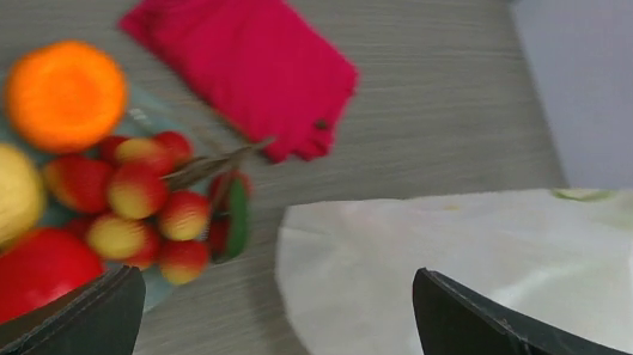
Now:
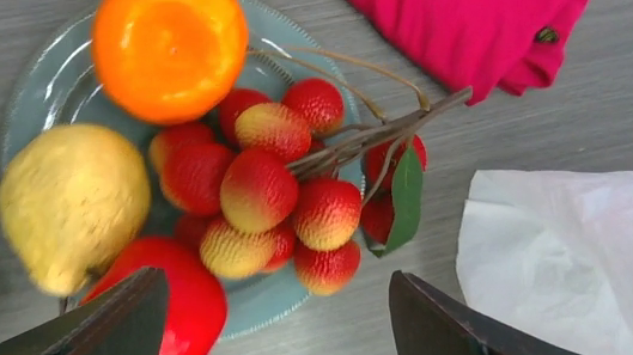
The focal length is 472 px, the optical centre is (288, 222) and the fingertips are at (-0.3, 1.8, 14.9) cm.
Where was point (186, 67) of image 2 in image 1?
[80, 110]
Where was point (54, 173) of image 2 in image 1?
out of view
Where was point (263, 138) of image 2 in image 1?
[139, 157]
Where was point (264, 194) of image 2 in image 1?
[143, 188]
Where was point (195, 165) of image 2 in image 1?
[87, 173]
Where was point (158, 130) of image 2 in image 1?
[50, 158]
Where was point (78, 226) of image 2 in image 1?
out of view
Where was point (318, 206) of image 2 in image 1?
[178, 207]
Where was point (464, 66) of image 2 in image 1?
[272, 135]
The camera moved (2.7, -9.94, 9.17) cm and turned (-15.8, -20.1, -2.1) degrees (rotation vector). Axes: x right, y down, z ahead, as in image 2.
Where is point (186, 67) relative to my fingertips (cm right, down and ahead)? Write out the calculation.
In image 1: (80, 110)
Lens distortion: small
With the camera's turn undone = (80, 110) rotated by (15.8, 20.1, 2.1) degrees = (253, -30)
Shift in y = -30 − 67 = -97 px
Pixels from centre = -30 − 222 = -252 px
Depth = (focal length × move down − pixels from centre × move ahead) / shift = (472 × (-9.94) − (-252) × 9.17) / (-97) = (-4691.68 − (-2310.84)) / (-97) = -2380.84 / (-97) = 24.5 cm
Right of the camera = (x − centre x) × depth / focal length = (186 − 288) × 24.5 / 472 = -5.3 cm
Down from the camera = (y − centre y) × depth / focal length = (67 − 222) × 24.5 / 472 = -8.0 cm
From the fingertips = (right, down, depth) − fingertips = (-5.3, -8.0, 24.5) − (-0.3, 1.8, 14.9) = (-5.0, -9.8, 9.6) cm
Is that point where the fingertips would close? no
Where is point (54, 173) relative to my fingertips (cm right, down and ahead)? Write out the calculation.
In image 1: out of view, so can't triangulate
Depth by eye ≈ 22.2 cm
Right of the camera = (x − centre x) × depth / focal length = (54 − 288) × 22.2 / 472 = -11.0 cm
Down from the camera = (y − centre y) × depth / focal length = (173 − 222) × 22.2 / 472 = -2.3 cm
From the fingertips = (right, down, depth) − fingertips = (-11.0, -2.3, 22.2) − (-0.3, 1.8, 14.9) = (-10.7, -4.1, 7.3) cm
Is that point where the fingertips would close? no
